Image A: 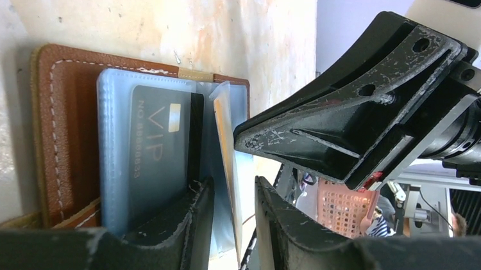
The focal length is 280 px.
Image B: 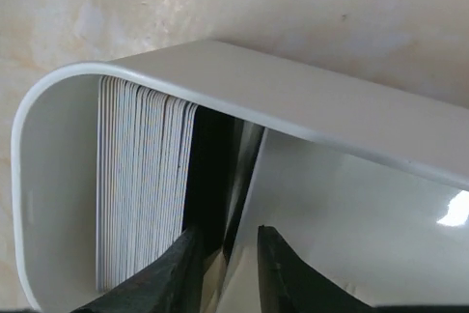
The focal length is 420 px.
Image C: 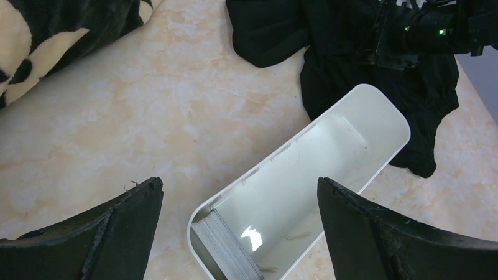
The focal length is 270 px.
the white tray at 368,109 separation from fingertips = 33.3 centimetres
